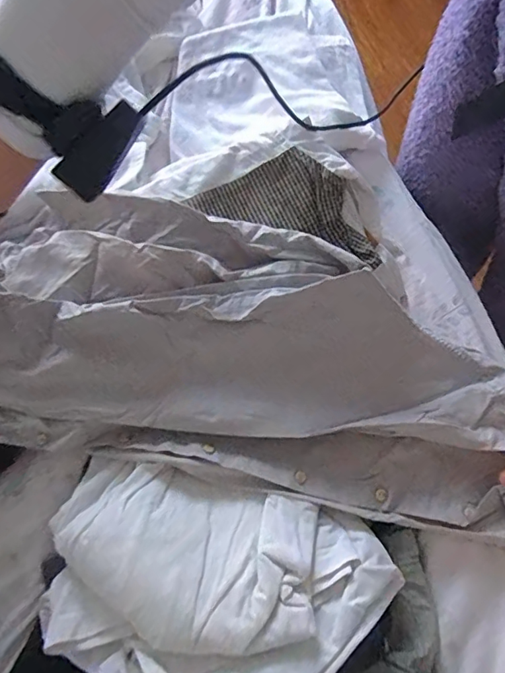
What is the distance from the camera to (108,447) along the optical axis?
0.500 metres

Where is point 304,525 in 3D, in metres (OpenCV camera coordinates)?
(0.048, 0.168, 0.455)

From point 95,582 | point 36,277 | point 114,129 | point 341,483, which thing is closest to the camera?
point 114,129

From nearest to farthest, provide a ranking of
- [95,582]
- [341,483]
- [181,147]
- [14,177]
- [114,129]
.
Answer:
[114,129]
[14,177]
[95,582]
[341,483]
[181,147]

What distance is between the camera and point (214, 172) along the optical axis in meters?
0.539

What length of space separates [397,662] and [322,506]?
136 mm

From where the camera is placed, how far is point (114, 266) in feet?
1.647

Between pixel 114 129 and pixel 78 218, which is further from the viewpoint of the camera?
pixel 78 218

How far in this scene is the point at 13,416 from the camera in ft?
1.582

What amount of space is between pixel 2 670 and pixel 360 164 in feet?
2.058

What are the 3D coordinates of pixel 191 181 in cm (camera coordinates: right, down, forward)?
(-6.4, -16.5, 53.8)

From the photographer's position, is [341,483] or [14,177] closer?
[14,177]

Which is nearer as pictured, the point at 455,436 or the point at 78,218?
the point at 455,436

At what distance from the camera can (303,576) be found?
42.7 cm

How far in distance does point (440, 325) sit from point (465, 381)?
7.5 cm

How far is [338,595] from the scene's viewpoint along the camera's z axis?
424mm

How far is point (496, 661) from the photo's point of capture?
42.5 centimetres

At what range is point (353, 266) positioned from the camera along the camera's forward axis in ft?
1.526

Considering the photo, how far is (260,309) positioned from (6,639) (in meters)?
0.375

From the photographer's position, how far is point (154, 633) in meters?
0.403

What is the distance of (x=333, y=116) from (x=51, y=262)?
35.4 centimetres

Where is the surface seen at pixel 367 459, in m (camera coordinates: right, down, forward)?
(0.111, 0.116, 0.480)

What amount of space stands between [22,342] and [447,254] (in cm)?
45.2
